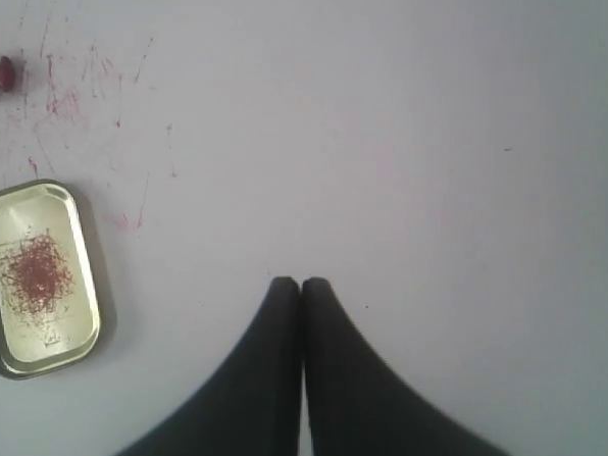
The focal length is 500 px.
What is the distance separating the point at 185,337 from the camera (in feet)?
1.169

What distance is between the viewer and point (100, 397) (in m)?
0.353

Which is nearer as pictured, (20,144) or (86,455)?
(86,455)

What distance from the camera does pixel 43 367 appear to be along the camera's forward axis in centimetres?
35.4

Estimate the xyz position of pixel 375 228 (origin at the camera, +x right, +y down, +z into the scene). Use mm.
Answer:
(52, 0, 362)

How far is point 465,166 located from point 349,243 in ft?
0.330

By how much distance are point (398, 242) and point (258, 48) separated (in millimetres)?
181

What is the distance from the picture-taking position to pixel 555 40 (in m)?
0.375

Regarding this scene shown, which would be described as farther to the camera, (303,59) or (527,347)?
(303,59)

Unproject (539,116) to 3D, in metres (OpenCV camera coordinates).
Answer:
(0.170, -0.081, 0.368)

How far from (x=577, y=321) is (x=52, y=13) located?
1.475 ft

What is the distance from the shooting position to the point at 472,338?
1.144ft

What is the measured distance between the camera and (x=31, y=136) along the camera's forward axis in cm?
37.8

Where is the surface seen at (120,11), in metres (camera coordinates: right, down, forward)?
(-0.144, -0.170, 0.390)

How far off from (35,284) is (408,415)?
1.177 feet

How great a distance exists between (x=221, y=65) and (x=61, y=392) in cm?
26.2

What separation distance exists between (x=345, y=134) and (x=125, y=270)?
188 mm

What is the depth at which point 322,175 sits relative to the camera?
0.368m

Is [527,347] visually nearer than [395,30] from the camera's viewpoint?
Yes

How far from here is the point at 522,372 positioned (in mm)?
344

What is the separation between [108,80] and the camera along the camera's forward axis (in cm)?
38.2
